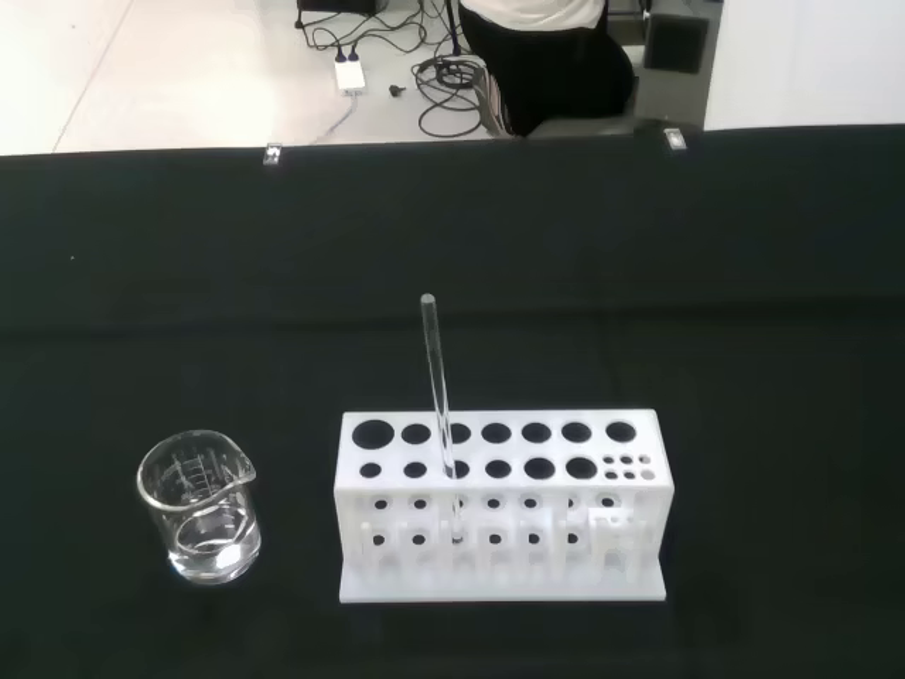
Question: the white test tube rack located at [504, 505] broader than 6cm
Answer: yep

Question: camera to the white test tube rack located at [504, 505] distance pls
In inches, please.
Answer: 23.3in

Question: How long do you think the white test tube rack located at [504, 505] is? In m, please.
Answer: 0.227m

